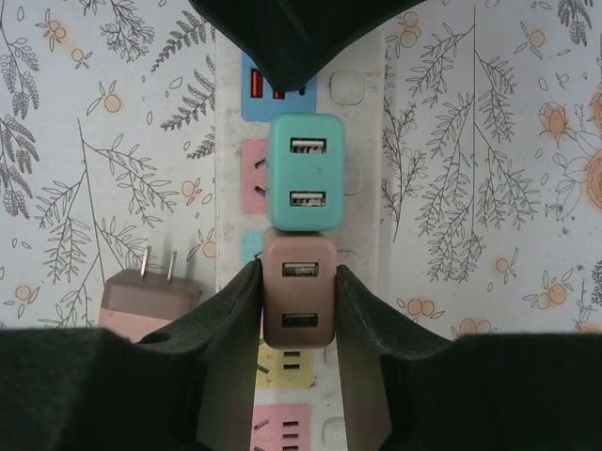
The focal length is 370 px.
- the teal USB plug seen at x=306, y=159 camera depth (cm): 12.4
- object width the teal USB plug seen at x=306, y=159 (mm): 25
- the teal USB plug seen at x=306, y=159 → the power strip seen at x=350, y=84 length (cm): 6.6
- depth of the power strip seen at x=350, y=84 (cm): 17.0
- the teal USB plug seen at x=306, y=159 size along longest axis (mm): 39
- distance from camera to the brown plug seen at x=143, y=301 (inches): 6.7
